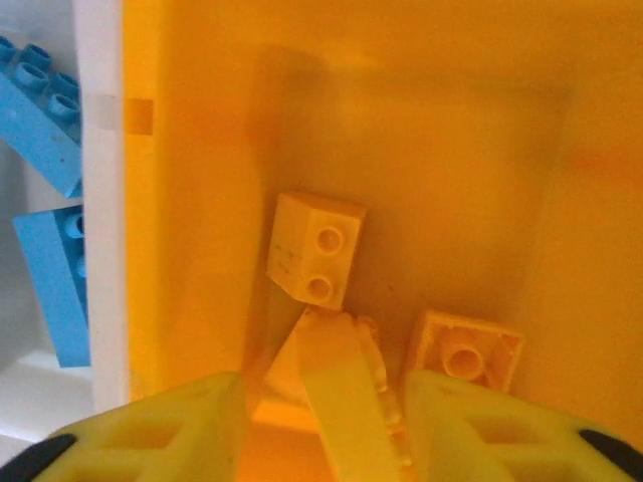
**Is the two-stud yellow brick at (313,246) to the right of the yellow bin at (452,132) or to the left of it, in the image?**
Left

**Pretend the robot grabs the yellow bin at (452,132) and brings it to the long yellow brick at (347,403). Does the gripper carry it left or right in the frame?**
Left

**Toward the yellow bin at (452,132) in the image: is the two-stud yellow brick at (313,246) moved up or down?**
Up

